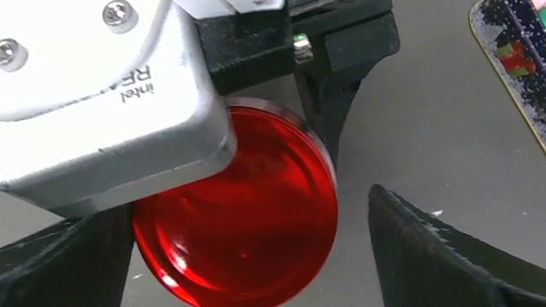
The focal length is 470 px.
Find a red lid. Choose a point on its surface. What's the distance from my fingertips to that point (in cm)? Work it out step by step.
Where the fingertips would meet: at (252, 199), depth ≈ 14.9 cm
Red lid: at (236, 239), depth ≈ 14.7 cm
Forward = object depth − fingertip depth = 14.7 − 14.9 = -0.2 cm
Right of the fingertips ≈ -0.5 cm
Down from the fingertips ≈ 1.2 cm
Distance = √(forward² + right² + down²) = √((-0.2)² + (-0.5)² + 1.2²) = 1.3 cm
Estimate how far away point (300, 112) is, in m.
0.267
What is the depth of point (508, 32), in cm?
23.7
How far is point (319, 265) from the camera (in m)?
0.145
